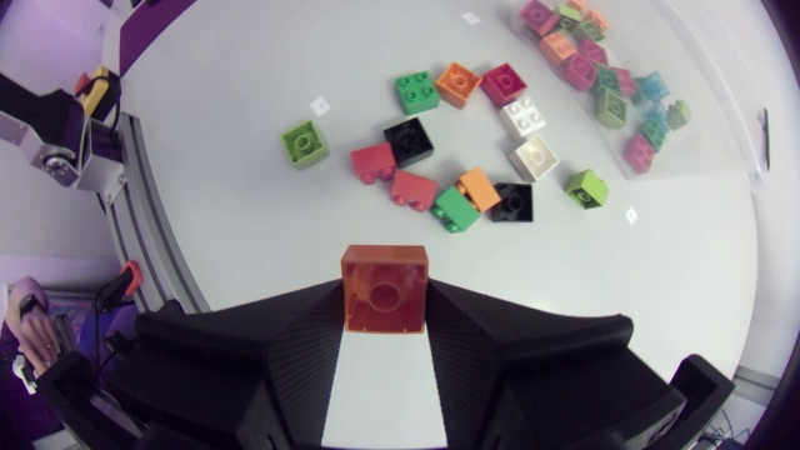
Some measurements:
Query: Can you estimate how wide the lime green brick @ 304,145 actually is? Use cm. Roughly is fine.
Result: 3 centimetres.
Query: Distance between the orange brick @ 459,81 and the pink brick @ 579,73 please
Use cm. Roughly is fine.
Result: 13 centimetres.
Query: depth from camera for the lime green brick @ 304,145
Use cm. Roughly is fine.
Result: 24 centimetres.
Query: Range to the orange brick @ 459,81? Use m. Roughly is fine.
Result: 0.24 metres.
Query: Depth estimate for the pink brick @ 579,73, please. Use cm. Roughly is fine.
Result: 21 centimetres.
